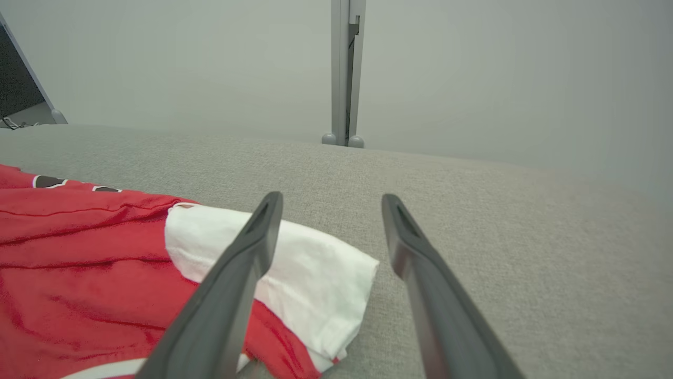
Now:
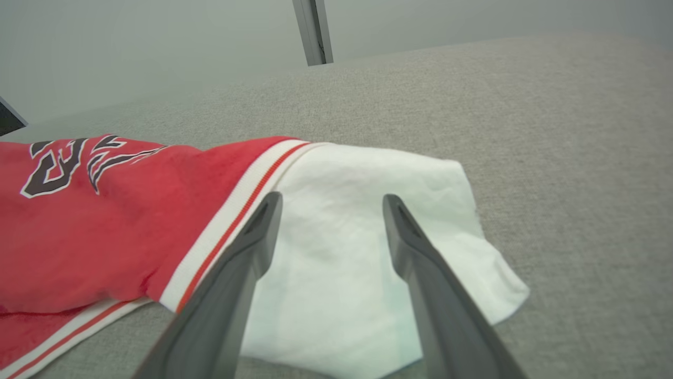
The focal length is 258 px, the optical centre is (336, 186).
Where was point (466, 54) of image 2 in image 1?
[482, 185]
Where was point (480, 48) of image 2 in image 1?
[497, 181]
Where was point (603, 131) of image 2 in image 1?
[600, 333]
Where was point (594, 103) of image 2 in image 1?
[597, 291]
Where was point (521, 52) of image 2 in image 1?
[535, 198]
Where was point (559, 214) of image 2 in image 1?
out of view
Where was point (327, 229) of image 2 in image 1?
out of view
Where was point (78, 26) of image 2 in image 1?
[128, 38]
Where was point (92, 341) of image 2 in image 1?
out of view
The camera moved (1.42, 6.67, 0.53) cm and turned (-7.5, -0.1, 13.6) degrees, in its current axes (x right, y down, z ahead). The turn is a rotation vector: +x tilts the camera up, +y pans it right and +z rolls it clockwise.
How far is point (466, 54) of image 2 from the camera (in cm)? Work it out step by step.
Same point in image 1: (482, 185)
Lens distortion: small
Corrected for the turn = (482, 185) rotated by (7.5, 0.1, -13.6) degrees = (477, 116)
Disparity in y = 116 - 54 = 62 px
Pixels from centre = 116 - 186 = -70 px
Depth = (focal length · move down - pixels from centre · move ahead) / disparity = (258 · 6.67 - (-70) · 0.53) / 62 = (1720.86 - (-37.1)) / 62 = 1757.96 / 62 = 28.4 cm
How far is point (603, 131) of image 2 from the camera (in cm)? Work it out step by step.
Same point in image 1: (600, 333)
Lens distortion: too large to triangulate
Depth by eye ≈ 15.9 cm
